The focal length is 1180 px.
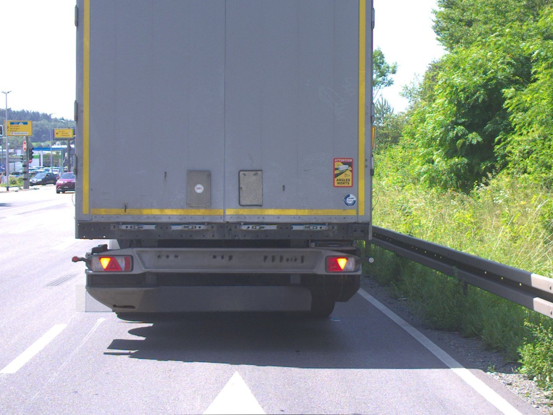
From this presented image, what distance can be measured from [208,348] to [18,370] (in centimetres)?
194

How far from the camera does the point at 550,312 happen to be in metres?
9.33

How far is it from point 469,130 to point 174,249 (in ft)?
64.5

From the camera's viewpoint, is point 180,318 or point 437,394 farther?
point 180,318

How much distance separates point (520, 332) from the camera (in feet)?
35.7

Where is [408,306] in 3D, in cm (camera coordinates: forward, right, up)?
(1476, 164, -122)

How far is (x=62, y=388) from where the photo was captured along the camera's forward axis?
338 inches

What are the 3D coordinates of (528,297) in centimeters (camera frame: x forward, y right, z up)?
(1010, 214, -76)

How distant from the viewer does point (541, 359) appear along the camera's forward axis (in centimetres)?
924

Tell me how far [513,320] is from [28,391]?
4728mm

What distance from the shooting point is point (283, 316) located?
1308cm

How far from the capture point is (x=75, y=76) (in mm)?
9992

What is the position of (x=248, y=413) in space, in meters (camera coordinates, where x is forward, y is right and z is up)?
(7.77, -0.18, -1.34)

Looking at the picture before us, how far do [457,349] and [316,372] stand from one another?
1874 mm

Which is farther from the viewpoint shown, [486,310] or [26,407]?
[486,310]

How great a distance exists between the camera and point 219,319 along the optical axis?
1295 centimetres

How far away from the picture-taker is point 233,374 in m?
9.53

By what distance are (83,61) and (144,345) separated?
2630 millimetres

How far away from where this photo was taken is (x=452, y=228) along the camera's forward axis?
86.5 ft

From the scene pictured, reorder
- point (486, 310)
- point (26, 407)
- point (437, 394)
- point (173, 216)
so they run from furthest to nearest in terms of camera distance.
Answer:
point (486, 310) → point (173, 216) → point (437, 394) → point (26, 407)

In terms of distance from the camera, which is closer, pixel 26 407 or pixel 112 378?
pixel 26 407

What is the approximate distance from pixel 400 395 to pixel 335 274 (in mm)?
1942

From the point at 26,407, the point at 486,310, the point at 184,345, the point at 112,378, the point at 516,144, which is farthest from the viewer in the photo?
the point at 516,144
